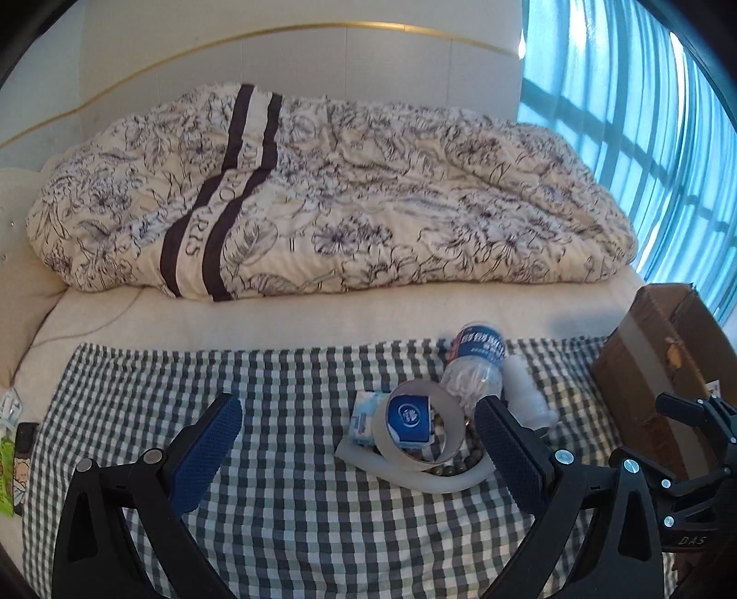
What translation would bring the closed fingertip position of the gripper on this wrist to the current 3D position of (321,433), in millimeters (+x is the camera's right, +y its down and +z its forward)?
(-34, 76, 121)

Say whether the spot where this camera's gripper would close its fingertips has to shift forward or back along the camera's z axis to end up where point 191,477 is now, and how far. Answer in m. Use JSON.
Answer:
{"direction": "back", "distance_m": 0.067}

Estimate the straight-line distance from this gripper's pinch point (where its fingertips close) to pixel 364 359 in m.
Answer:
0.182

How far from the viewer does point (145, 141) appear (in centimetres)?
44.2

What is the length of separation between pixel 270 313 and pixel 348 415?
0.189 m

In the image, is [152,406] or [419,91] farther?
[419,91]

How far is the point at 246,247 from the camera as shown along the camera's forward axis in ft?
1.258

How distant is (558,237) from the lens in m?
0.392

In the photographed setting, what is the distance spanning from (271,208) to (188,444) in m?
0.447

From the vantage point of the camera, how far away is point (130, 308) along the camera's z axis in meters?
0.387

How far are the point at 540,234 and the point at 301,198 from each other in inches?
17.07

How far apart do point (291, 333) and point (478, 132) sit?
0.613 metres

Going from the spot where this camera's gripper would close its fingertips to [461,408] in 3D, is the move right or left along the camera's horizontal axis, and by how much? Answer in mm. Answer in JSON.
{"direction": "right", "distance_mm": 96}

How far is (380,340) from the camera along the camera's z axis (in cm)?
34.2

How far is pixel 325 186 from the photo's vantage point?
541 millimetres

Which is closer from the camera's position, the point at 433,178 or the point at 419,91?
the point at 433,178

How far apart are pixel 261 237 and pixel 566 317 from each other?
0.489m

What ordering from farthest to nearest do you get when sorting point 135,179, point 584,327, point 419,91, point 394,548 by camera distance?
point 419,91 > point 135,179 > point 584,327 > point 394,548

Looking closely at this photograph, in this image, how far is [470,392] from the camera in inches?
9.28

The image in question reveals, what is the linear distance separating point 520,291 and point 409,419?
1.012 feet

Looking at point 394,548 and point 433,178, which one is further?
point 433,178

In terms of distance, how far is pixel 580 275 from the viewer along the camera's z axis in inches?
15.35

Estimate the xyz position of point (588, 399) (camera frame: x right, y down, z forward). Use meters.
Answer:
(0.276, 0.099, 0.244)

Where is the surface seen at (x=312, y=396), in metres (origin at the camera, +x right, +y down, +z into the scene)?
(-0.046, 0.082, 0.282)

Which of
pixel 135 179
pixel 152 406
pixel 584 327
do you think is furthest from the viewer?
pixel 135 179

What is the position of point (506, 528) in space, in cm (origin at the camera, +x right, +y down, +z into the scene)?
(13.1, 18.6, 17.1)

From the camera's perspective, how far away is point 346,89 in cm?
77.3
